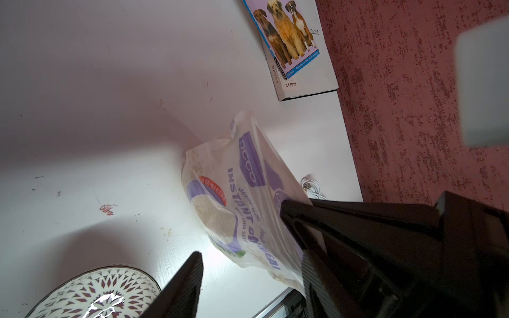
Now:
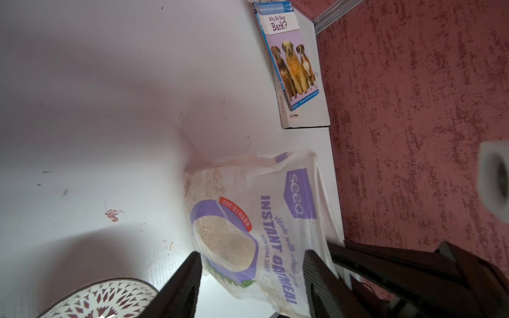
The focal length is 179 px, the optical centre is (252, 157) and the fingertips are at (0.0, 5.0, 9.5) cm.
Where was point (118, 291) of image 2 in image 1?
[120, 277]
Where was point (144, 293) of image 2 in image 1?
[142, 278]
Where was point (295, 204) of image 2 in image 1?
[249, 173]
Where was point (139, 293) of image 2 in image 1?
[138, 277]
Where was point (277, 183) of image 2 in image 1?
[235, 153]
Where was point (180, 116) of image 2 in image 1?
[160, 105]
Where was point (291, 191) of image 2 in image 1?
[244, 159]
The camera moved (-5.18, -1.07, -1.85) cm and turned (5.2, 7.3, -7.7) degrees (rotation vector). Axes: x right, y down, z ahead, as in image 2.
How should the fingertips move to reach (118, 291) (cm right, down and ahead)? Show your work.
Match in image 1: (120, 277)
Lens distortion: small
Without the rotation = (120, 277) rotated by (-5.2, -7.3, 7.7) degrees = (49, 295)
Disparity in x = 49 − 118 = -69 px
Pixels from centre = 49 − 252 = -203 px
Depth = (focal length × move right − pixels from centre × move ahead) ÷ disparity = (179 × (-5.18) − (-203) × (-1.85)) ÷ (-69) = (-927.22 − 375.55) ÷ (-69) = -1302.77 ÷ (-69) = 18.9 cm
Right of the camera ≈ -14.2 cm
Down from the camera ≈ 13.3 cm
Offset = (right, down, depth) − fingertips = (-14.2, 13.3, 18.9) − (0.0, 5.0, 9.5) = (-14.2, 8.3, 9.4) cm
Between the fingers? no
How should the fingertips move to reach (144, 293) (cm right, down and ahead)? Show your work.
Match in image 1: (142, 278)
Lens distortion: small
Without the rotation = (142, 278) rotated by (-5.2, -7.3, 7.7) degrees = (78, 297)
Disparity in x = 78 − 144 = -66 px
Pixels from centre = 78 − 252 = -174 px
Depth = (focal length × move right − pixels from centre × move ahead) ÷ disparity = (179 × (-5.18) − (-174) × (-1.85)) ÷ (-66) = (-927.22 − 321.9) ÷ (-66) = -1249.12 ÷ (-66) = 18.9 cm
Right of the camera ≈ -11.5 cm
Down from the camera ≈ 13.4 cm
Offset = (right, down, depth) − fingertips = (-11.5, 13.4, 18.9) − (0.0, 5.0, 9.5) = (-11.5, 8.4, 9.4) cm
Between the fingers? no
